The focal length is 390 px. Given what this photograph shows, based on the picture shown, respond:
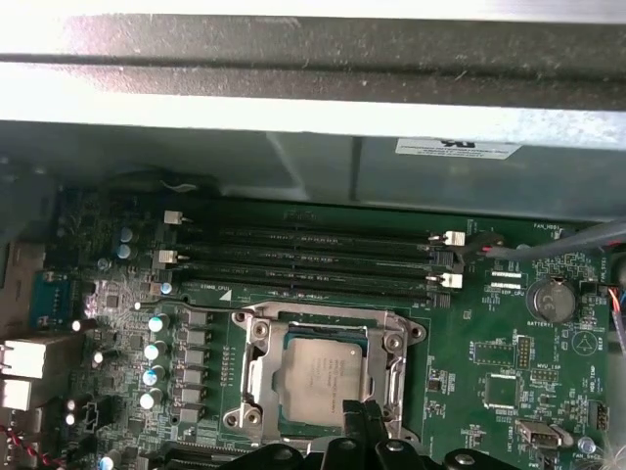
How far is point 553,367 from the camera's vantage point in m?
0.196

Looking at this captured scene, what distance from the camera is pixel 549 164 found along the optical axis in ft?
0.353

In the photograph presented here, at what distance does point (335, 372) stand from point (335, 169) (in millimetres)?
109

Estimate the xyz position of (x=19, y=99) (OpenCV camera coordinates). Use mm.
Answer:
(-51, -24, 66)

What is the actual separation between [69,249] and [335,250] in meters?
0.148

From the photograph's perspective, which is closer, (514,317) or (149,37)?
(149,37)

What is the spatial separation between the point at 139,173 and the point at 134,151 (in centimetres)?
3.5

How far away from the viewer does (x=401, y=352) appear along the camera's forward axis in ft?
0.644

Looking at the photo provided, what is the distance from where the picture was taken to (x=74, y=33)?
6.4cm

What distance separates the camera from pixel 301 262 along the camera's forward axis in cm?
20.6

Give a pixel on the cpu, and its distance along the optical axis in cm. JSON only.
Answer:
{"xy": [323, 381], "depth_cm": 19.6}

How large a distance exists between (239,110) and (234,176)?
118 millimetres

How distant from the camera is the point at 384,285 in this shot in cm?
20.2

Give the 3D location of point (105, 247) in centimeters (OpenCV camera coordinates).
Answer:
(-11.9, 0.4, 21.9)

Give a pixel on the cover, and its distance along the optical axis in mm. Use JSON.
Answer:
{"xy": [255, 371], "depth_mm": 195}

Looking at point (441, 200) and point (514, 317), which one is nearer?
point (441, 200)

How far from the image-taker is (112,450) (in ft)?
0.689

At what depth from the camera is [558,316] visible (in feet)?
0.626

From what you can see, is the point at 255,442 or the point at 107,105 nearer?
the point at 107,105
